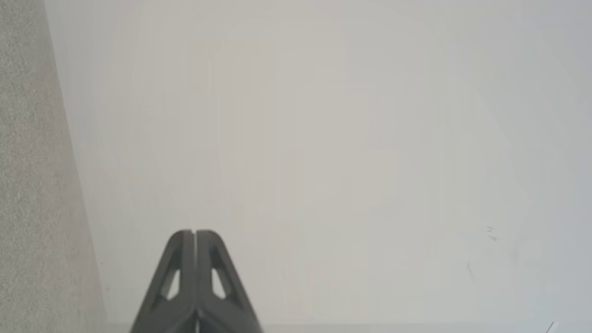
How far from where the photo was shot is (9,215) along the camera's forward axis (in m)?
0.24

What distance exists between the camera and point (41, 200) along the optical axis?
11.70 inches

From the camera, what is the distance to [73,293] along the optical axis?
370 mm

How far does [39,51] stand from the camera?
0.31 metres

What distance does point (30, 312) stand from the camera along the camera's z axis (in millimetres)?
272

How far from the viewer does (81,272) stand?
1.313ft

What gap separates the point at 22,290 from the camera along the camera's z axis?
0.857 ft
